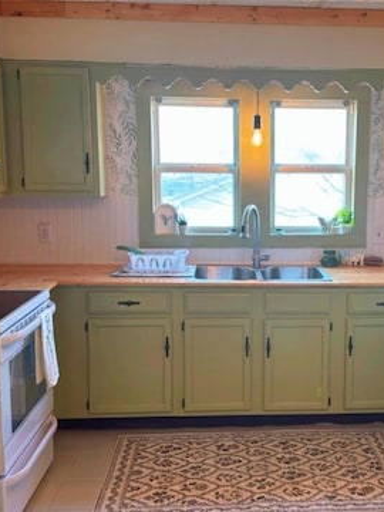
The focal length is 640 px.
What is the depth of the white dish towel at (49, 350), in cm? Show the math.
Opposite edges: (46, 308), (52, 387)
True size ≈ 39.1 cm
Apparent size = sqrt((52 - 46)^2 + (387 - 308)^2) = 79 px
Depth = focal length * true size / apparent size = 640 * 39.1 / 79 = 316.8 cm
